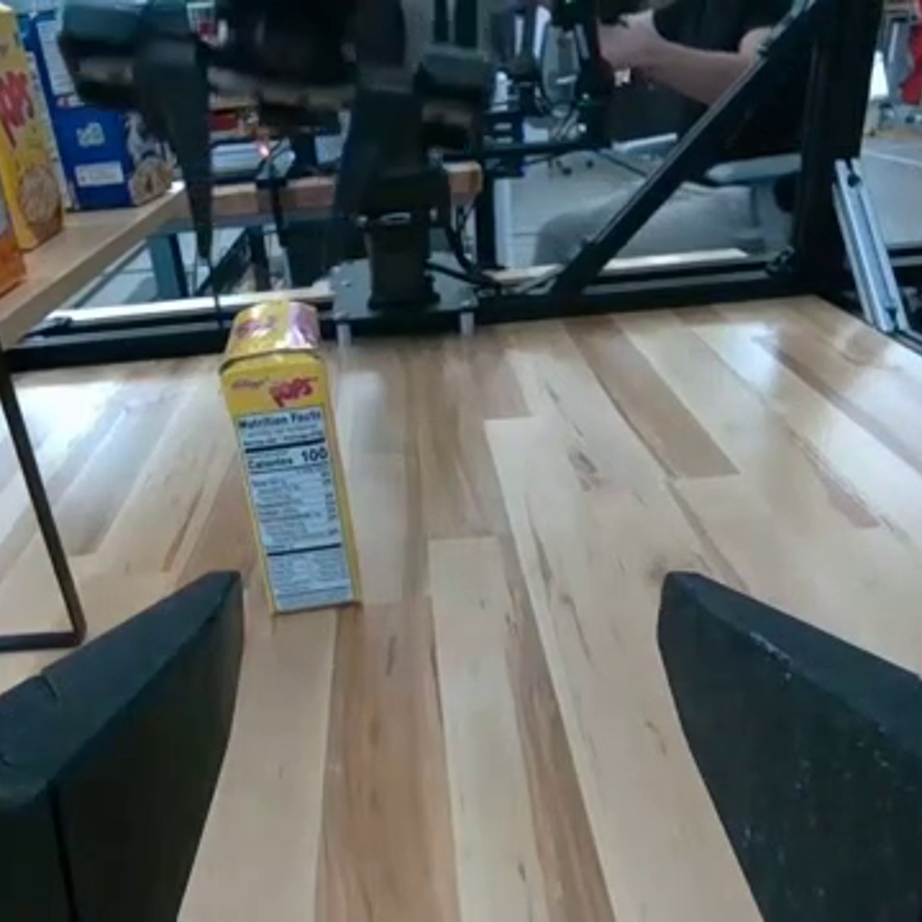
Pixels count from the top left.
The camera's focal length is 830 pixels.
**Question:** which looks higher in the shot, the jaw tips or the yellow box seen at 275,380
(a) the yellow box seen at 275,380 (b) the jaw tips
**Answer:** a

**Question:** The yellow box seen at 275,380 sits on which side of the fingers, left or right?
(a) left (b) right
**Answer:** a

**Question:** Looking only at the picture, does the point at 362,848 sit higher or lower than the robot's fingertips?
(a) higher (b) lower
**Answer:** b

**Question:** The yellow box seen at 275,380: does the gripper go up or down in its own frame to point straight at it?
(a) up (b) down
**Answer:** b

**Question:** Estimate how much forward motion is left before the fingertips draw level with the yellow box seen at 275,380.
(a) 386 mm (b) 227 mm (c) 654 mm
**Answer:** b

